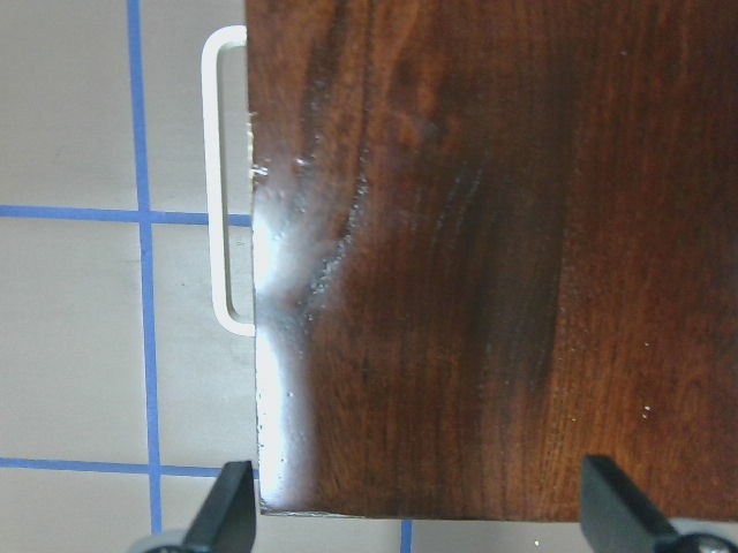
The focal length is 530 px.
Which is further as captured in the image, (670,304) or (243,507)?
(670,304)

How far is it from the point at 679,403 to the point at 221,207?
261mm

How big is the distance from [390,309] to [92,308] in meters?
0.338

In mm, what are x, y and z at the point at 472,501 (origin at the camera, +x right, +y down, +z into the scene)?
(52, 115, 276)

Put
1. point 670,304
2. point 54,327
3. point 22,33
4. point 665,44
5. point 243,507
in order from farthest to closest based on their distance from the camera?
point 54,327 > point 22,33 > point 670,304 > point 665,44 > point 243,507

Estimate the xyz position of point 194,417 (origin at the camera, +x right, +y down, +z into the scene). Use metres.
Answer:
(-0.165, 0.129, 0.496)

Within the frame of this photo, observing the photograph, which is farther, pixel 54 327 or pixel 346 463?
pixel 54 327

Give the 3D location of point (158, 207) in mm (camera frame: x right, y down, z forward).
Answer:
(-183, -61, 459)

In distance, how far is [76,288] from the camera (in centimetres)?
47.3

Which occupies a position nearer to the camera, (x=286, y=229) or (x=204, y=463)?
(x=286, y=229)

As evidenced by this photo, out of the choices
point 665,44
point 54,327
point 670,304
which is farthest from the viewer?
point 54,327

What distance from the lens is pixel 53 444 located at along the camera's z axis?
1.648 ft

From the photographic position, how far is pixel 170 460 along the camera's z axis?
50.4cm

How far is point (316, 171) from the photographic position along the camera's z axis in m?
0.245

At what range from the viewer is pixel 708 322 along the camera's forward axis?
0.258m

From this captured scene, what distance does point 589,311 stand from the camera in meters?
0.257

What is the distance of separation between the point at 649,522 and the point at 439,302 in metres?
0.153

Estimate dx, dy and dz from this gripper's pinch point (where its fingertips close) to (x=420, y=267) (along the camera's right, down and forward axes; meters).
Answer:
(0.010, -0.063, 0.093)

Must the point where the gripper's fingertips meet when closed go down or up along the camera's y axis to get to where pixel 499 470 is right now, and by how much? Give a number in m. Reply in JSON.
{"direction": "down", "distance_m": 0.041}

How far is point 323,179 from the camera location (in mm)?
246

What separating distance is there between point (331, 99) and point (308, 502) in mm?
201

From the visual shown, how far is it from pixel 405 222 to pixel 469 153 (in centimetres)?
4.3

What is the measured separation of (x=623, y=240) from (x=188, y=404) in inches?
15.72

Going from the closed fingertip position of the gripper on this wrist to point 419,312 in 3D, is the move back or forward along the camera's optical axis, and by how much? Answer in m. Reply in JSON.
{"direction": "forward", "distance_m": 0.097}

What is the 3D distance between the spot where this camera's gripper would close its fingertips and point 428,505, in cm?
13.2

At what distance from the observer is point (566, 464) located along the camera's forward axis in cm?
27.2

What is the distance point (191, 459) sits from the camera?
19.83 inches
